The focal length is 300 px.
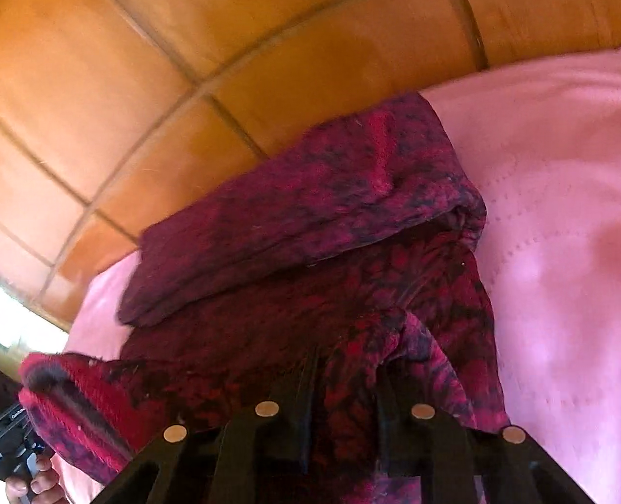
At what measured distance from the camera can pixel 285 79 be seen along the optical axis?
406 mm

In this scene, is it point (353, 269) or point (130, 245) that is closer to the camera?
point (353, 269)

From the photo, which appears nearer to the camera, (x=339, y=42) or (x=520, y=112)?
(x=520, y=112)

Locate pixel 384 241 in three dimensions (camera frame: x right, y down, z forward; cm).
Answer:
(4.9, -0.7, 19.5)

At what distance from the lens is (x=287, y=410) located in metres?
0.076

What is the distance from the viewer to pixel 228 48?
0.356 metres

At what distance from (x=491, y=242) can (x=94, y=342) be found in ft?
2.154

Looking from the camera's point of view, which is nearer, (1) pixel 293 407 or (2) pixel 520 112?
(1) pixel 293 407

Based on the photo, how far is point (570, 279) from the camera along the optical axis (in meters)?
0.120

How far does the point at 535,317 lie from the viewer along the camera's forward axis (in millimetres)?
124

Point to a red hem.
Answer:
(73,413)

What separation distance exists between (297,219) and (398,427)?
0.550 ft

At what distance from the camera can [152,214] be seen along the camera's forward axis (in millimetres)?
587

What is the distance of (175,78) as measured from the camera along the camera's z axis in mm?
385

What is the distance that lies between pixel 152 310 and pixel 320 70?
1.296 ft

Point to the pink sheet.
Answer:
(610, 222)

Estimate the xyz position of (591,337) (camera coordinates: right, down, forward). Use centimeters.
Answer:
(14.3, 4.0, 9.8)

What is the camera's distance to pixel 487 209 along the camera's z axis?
17.7cm

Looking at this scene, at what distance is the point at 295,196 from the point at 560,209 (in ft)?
0.629
